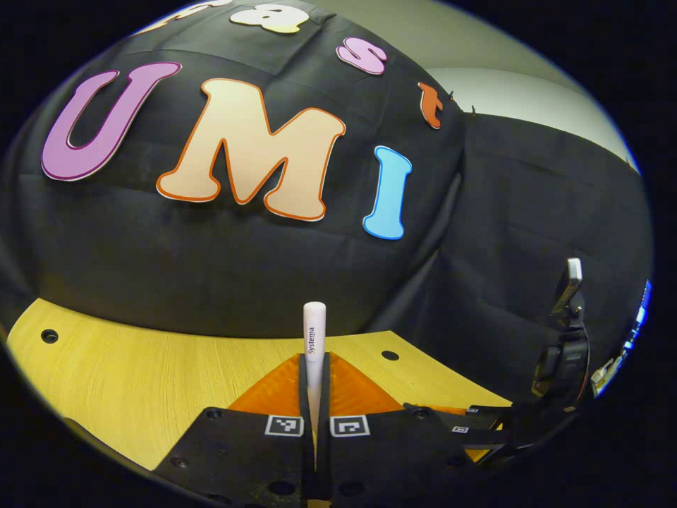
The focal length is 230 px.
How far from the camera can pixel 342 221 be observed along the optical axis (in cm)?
51.6

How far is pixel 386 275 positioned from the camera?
652mm

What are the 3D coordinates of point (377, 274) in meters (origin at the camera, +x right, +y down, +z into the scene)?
(0.112, 0.066, 0.631)

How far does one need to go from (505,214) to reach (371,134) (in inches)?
22.40

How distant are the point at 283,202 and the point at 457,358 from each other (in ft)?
2.734

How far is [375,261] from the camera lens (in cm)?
60.9

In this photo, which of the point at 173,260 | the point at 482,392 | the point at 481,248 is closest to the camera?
the point at 173,260

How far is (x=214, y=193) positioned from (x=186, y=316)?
0.954ft

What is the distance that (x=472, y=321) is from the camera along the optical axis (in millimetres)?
676

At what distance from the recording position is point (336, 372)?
0.360ft

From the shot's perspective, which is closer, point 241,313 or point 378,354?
point 241,313

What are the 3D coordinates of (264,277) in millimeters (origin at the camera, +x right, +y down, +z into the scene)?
(-155, 56, 450)

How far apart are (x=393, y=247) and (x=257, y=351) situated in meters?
0.474

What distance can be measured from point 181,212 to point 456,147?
93.3cm

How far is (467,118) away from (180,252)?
1183 mm

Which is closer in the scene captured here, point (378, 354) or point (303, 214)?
point (303, 214)

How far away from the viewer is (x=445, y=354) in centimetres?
71.9

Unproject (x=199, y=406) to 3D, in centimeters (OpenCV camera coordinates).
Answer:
(-20.9, 27.1, 22.3)

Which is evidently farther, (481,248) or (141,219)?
(481,248)

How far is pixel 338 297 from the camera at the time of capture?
582 mm

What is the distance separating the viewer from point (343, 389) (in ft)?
0.298

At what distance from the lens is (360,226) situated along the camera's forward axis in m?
0.550

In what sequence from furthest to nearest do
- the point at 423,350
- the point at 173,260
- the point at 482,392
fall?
the point at 423,350, the point at 482,392, the point at 173,260
